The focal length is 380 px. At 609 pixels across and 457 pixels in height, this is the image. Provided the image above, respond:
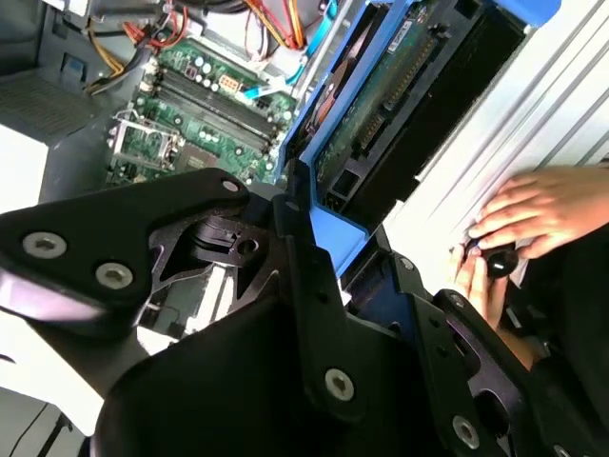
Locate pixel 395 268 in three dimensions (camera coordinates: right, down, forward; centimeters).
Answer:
(3.0, 1.4, 12.4)

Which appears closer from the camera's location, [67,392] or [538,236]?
[67,392]

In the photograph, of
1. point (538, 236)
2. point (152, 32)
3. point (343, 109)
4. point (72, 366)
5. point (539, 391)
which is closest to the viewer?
point (72, 366)

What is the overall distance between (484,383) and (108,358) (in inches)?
3.73

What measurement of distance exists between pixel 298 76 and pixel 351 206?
0.823 feet

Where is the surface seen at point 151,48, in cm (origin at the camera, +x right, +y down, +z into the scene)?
(-15.0, -17.7, 37.0)

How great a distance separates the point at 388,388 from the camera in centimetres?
7.7

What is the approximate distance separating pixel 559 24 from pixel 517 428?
17.43 inches

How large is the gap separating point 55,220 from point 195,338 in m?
0.036

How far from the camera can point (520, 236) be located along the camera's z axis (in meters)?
0.439

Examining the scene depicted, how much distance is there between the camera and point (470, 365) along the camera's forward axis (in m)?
0.108

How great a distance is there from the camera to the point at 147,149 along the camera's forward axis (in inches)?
17.14

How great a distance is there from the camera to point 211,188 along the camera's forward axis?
0.104m

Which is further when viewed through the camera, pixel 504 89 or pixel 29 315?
pixel 504 89

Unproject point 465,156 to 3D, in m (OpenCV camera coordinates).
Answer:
(0.198, -0.085, 0.456)

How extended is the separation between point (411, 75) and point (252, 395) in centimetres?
10.2

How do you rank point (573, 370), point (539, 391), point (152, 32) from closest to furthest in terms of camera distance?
point (539, 391), point (152, 32), point (573, 370)

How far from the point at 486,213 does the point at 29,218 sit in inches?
19.39

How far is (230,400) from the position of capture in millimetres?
62

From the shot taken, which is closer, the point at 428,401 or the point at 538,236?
the point at 428,401

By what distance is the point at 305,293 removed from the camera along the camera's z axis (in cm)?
8.3

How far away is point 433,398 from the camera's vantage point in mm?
74

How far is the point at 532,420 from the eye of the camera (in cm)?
8.8
